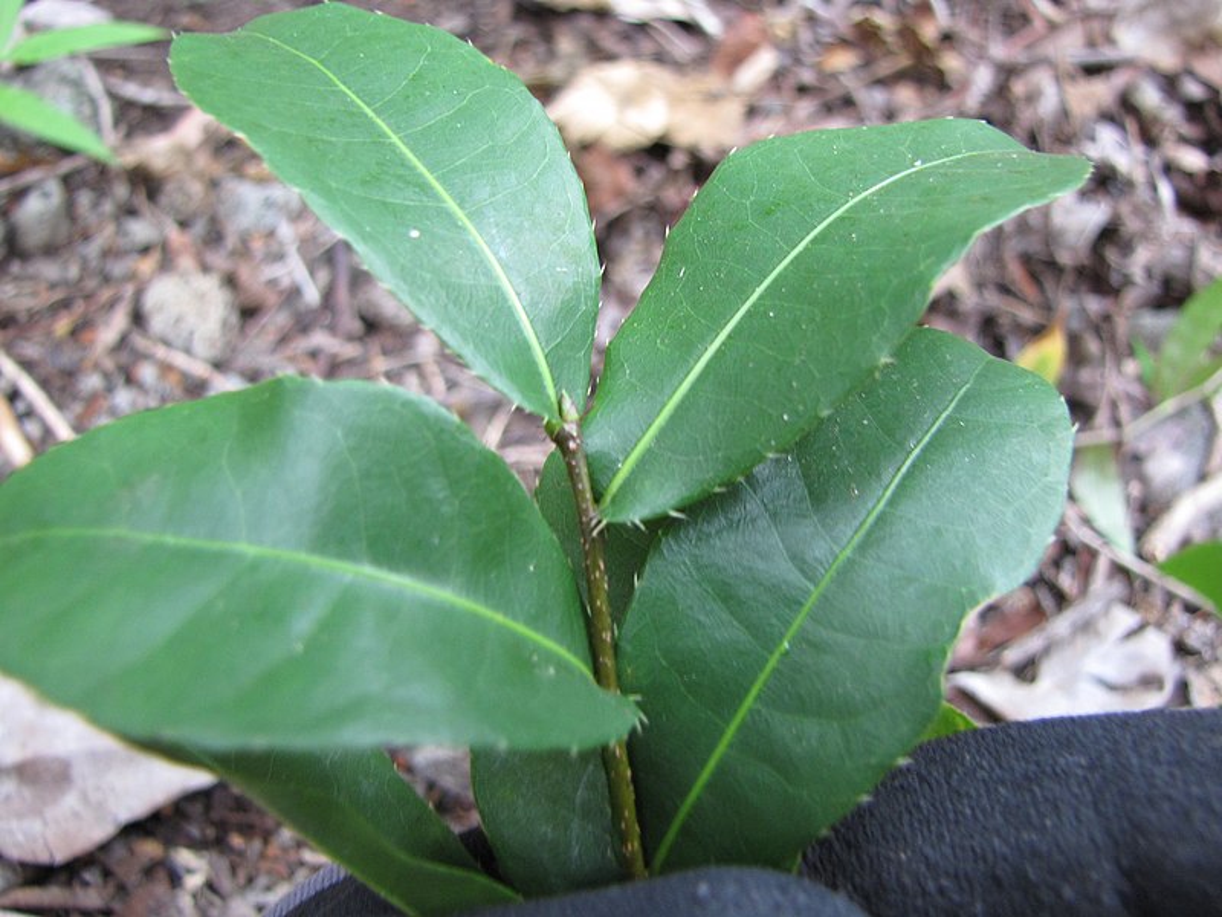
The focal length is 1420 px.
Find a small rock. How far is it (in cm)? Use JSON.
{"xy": [191, 314], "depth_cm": 40.8}
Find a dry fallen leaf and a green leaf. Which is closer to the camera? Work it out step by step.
Dry fallen leaf: at (1079, 665), depth ≈ 36.4 cm
Green leaf: at (831, 601), depth ≈ 20.5 cm
Compare the depths: 20.5 < 36.4
Closer: green leaf
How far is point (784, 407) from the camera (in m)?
0.199
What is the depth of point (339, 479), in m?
0.182
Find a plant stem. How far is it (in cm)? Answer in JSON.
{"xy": [601, 630], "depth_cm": 20.7}
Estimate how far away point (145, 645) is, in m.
0.162
